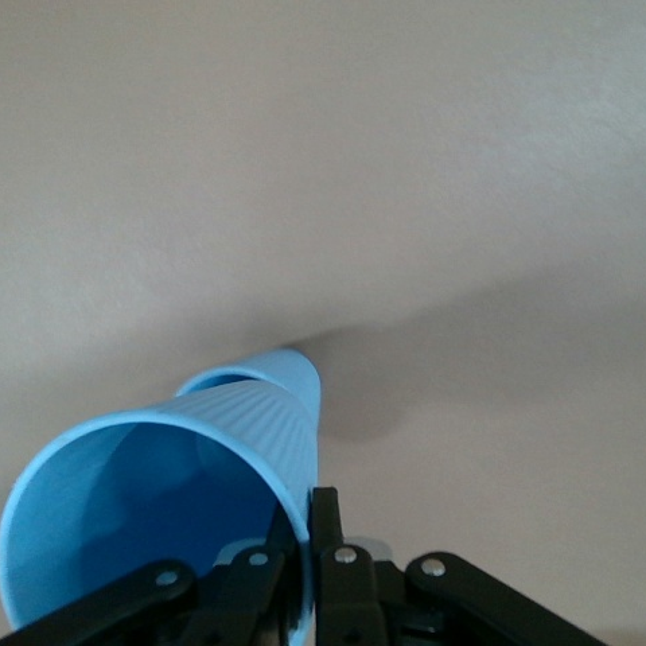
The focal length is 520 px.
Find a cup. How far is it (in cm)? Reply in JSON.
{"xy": [185, 477], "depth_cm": 21.6}
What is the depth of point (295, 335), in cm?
36.7
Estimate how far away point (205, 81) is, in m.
0.340
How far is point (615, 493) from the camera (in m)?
0.364
